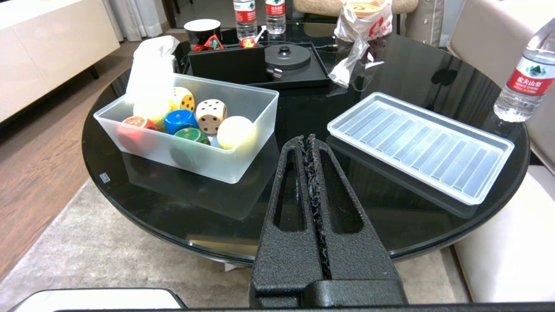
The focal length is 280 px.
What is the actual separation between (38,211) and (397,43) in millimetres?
1266

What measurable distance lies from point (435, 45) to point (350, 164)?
146.8 cm

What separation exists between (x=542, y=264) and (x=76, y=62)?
1.99 metres

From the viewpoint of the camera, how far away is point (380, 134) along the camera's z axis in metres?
0.52

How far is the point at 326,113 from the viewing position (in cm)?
57.7

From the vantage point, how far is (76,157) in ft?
3.78

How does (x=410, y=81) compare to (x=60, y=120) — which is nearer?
(x=410, y=81)

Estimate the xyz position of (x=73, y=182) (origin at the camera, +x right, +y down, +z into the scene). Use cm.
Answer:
(-75.1, 10.5, 103.5)

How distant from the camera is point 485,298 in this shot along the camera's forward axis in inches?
24.81

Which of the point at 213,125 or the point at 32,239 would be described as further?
the point at 32,239

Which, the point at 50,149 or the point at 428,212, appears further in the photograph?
the point at 50,149

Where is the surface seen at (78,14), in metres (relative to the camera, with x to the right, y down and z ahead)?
(-1.035, -0.722, 1.472)

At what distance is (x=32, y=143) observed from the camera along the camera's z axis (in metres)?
1.23

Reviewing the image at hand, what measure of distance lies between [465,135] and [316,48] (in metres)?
0.48

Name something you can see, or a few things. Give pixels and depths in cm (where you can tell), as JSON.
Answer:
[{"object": "tabletop", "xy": [390, 78], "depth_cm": 68.5}, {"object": "clear box", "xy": [242, 168]}]

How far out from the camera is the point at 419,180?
436mm

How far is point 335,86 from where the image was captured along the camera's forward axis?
657mm

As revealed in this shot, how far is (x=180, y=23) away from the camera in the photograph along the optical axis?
2.41 metres
